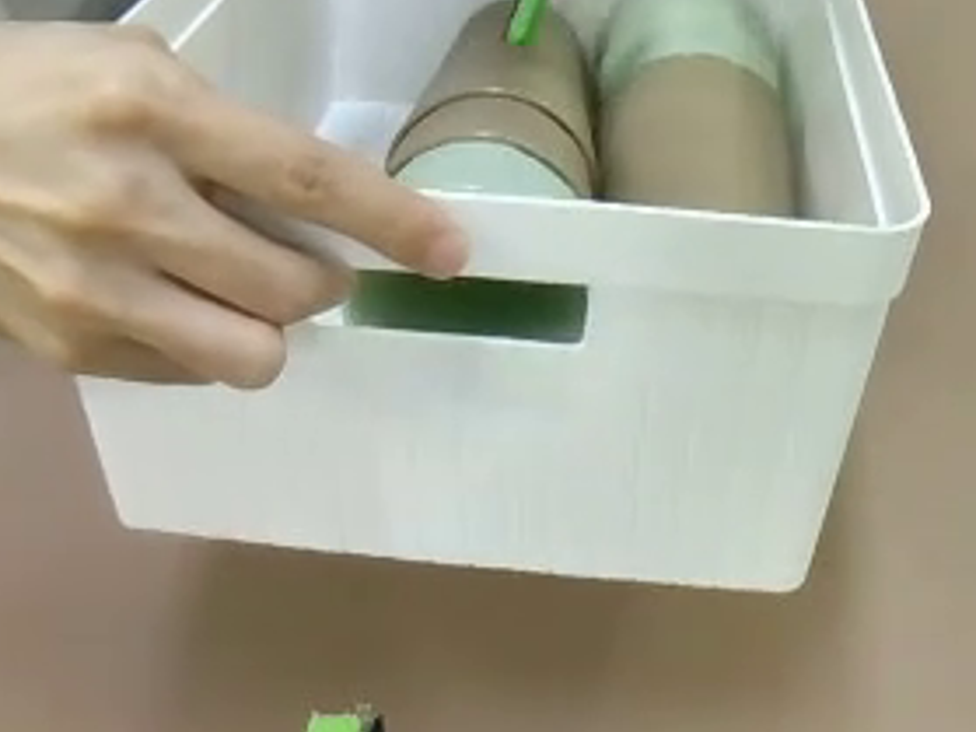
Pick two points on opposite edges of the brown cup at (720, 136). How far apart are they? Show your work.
Physical span ≈ 7.4 cm
Edge pixels: (603, 136), (788, 136)
Span in pixels = 788 - 603 = 185 px
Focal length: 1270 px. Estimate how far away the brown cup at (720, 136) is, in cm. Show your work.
Depth = focal length × physical span / span in pixels = 1270 × 7.4 / 185 = 50.8 cm
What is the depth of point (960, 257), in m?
0.64
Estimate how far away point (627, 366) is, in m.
0.35
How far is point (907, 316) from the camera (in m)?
0.61
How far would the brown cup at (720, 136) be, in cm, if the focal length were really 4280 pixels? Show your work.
Depth = focal length × physical span / span in pixels = 4280 × 7.4 / 185 = 171.2 cm
